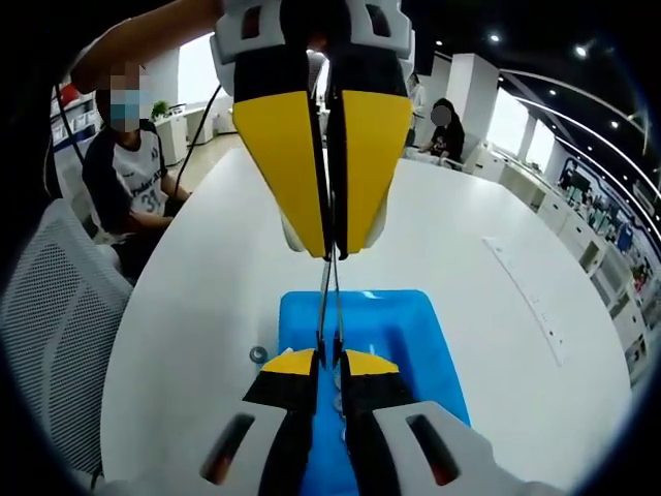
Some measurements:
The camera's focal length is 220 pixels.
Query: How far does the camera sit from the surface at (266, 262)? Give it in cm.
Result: About 25.2 cm
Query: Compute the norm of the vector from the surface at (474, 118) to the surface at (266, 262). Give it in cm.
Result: About 468.8 cm
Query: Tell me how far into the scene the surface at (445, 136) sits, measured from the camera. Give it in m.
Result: About 1.777 m
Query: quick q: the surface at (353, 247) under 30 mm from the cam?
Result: No
